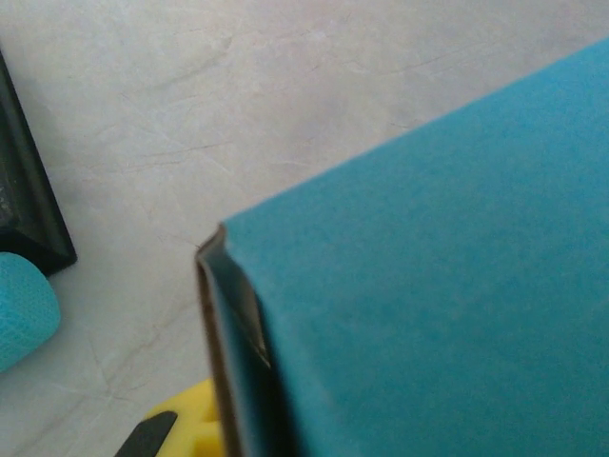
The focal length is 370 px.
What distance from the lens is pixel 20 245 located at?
0.141 metres

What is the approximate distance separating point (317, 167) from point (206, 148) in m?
0.059

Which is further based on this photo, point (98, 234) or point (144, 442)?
point (98, 234)

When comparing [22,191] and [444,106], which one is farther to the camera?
[444,106]

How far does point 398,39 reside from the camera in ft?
0.758

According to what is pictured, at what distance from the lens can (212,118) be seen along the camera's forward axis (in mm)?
204

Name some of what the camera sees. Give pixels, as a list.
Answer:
- paper box (428, 286)

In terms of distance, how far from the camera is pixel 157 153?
0.194 m

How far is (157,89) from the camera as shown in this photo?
21.2cm

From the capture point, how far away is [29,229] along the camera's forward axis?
0.145 m

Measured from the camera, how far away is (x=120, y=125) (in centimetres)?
20.1

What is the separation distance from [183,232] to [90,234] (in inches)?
1.71

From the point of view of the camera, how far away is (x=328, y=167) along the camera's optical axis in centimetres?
19.1

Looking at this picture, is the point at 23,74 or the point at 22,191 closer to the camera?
the point at 22,191

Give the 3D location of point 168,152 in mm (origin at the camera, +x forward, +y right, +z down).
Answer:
(194, -68, -40)

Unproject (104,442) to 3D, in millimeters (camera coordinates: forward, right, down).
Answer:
(140, -74, 80)

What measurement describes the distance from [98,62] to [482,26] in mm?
240

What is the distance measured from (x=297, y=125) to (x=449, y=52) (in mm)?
109
